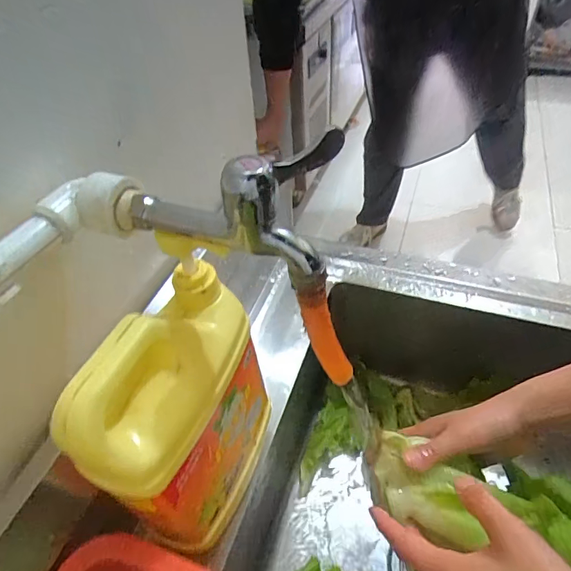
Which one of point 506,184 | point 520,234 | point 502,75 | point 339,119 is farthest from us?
point 339,119

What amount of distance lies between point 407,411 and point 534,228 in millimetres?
1530

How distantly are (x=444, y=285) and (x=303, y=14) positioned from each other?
1.069m

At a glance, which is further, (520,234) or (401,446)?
(520,234)

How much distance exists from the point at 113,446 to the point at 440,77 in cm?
125.8

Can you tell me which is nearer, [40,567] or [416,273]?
[40,567]

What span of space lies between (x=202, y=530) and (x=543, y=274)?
1998 millimetres

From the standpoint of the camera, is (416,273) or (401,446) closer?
(401,446)

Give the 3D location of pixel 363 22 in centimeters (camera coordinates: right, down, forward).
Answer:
(22.2, -75.0, 119.9)

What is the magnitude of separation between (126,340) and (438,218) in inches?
71.40

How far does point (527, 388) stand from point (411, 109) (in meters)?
1.231

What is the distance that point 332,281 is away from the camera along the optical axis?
0.569 metres

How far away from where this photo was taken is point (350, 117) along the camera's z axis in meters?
2.147

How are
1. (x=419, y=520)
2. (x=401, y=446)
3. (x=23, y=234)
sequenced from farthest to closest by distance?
(x=401, y=446)
(x=419, y=520)
(x=23, y=234)

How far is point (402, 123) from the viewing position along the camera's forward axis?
4.601ft

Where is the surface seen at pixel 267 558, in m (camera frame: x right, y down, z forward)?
(-0.023, 0.338, 0.521)

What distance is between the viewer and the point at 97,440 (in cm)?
22.6

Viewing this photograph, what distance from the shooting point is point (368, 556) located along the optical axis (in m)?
0.533

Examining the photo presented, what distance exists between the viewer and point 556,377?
0.374 metres

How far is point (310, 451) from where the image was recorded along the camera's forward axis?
0.578 meters

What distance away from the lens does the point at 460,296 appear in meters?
0.545

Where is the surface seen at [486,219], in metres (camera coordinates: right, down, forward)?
(0.902, -0.297, 1.888)

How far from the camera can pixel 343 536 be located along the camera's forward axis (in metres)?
0.548
